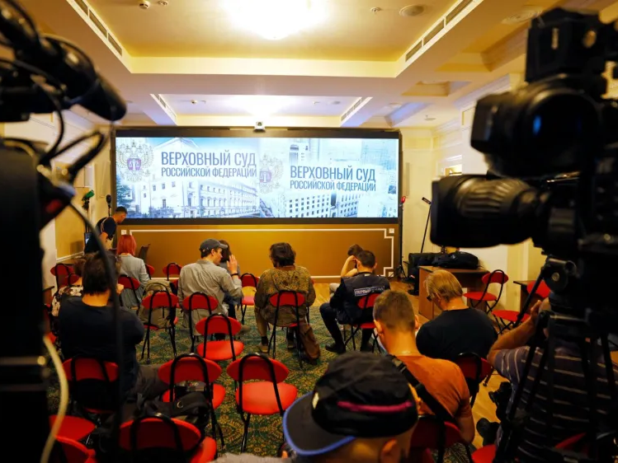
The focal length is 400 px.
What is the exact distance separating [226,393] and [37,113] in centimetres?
278

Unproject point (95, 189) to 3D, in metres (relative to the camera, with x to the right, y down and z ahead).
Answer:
(-4.00, -0.78, 7.17)

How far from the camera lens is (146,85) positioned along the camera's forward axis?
4.52m

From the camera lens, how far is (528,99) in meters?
0.73

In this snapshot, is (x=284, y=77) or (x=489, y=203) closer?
(x=489, y=203)

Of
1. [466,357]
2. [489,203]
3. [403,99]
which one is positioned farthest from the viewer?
[403,99]

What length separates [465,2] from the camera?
306cm

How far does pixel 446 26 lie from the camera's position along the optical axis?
132 inches

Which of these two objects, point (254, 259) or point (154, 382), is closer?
point (154, 382)

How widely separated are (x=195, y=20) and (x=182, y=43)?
532 millimetres

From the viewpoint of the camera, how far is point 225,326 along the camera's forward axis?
285 centimetres

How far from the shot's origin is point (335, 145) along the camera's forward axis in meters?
7.58

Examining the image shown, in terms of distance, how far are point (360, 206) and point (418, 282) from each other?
81.6 inches

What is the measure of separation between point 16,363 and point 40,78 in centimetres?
44

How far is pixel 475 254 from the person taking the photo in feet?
19.9

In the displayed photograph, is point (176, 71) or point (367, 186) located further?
point (367, 186)

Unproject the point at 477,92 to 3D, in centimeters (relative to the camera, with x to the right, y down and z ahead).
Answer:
(218, -182, 552)

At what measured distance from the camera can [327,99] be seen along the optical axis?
6.25 meters

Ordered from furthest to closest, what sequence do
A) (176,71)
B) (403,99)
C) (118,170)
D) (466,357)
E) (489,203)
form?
(118,170) > (403,99) > (176,71) > (466,357) > (489,203)

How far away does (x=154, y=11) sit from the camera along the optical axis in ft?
10.5

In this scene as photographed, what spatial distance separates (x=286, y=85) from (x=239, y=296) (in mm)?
2545

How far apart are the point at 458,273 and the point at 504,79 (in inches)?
93.1

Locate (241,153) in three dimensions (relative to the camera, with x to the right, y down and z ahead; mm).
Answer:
(-1256, -1434, 7314)
